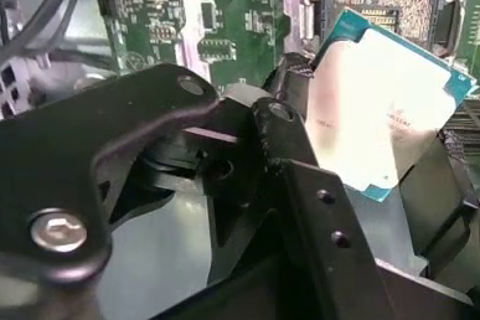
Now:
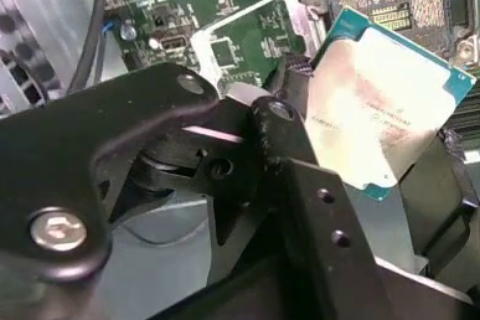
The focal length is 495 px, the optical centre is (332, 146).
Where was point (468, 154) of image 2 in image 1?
hidden
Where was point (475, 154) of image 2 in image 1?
hidden
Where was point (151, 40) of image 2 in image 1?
out of view
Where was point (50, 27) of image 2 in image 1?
out of view
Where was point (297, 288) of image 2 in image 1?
on the gripper
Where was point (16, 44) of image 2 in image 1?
out of view
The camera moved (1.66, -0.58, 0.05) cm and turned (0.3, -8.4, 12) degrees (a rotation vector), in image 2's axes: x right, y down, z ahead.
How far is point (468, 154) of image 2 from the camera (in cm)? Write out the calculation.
In image 1: hidden, so can't triangulate
Depth: about 29.4 cm
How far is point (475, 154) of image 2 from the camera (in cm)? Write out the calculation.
In image 1: hidden, so can't triangulate
Depth: about 29.4 cm
